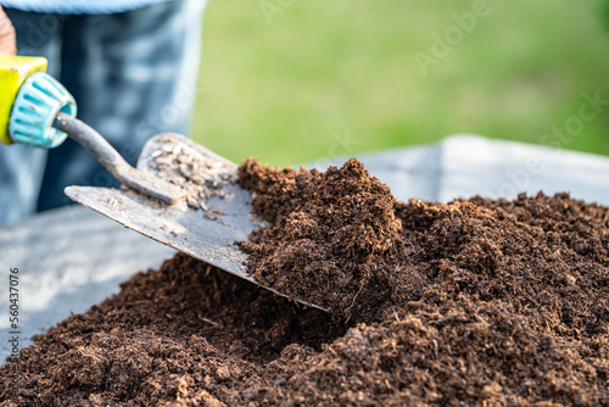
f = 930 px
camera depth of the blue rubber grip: 17.8 inches.
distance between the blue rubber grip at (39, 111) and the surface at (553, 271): 10.0 inches.
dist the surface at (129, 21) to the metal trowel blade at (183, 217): 6.7 inches.
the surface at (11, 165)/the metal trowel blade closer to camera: The metal trowel blade.
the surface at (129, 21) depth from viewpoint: 22.3 inches.
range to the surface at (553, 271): 16.4 inches.
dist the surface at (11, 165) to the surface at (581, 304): 14.0 inches.
